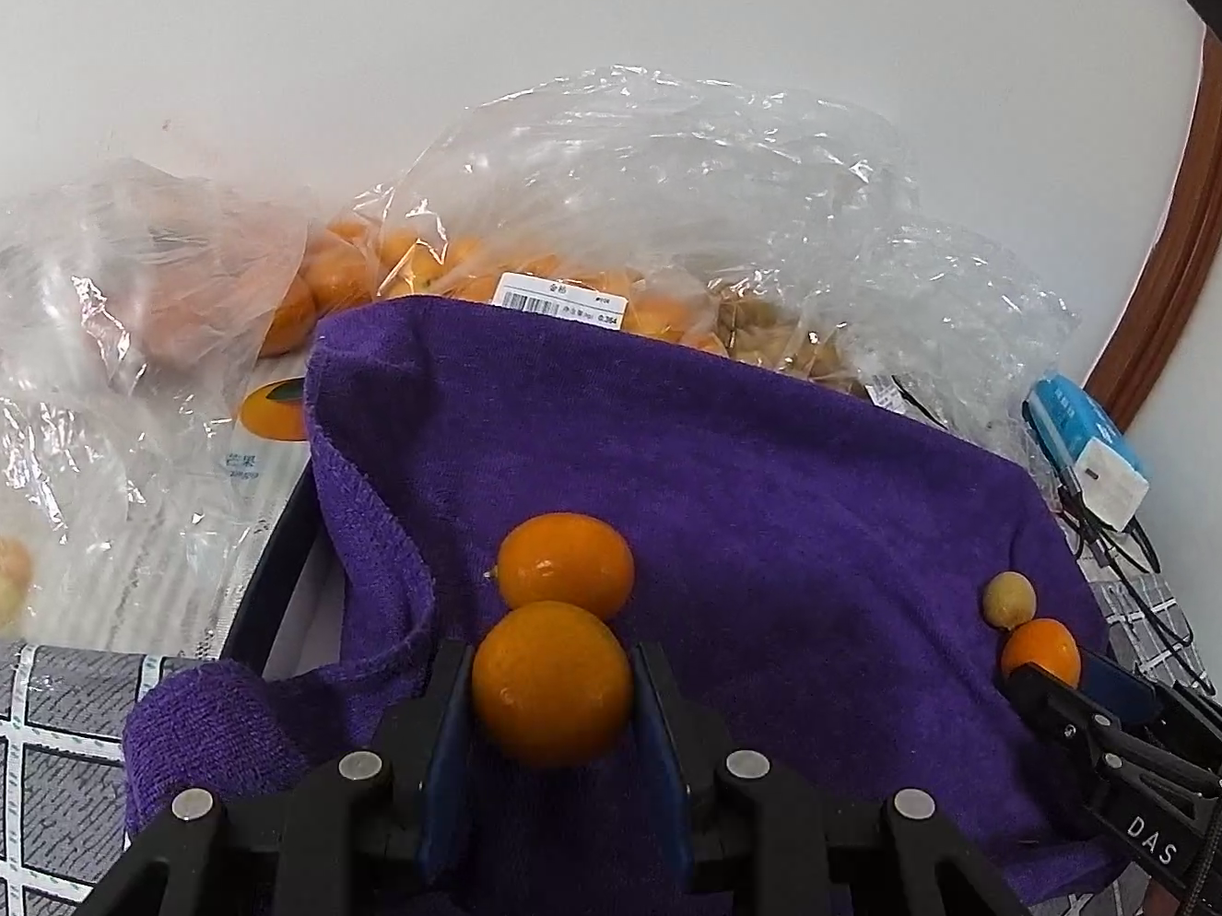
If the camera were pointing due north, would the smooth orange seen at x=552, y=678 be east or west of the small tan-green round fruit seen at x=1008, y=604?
West
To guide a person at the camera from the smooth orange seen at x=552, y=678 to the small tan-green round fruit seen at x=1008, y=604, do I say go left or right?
Right
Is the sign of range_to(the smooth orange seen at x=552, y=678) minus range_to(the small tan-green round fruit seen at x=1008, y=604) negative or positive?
Negative
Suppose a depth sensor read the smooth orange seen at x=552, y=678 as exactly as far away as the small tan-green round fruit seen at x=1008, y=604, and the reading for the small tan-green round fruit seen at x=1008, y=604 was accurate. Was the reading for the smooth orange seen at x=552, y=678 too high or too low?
Too high
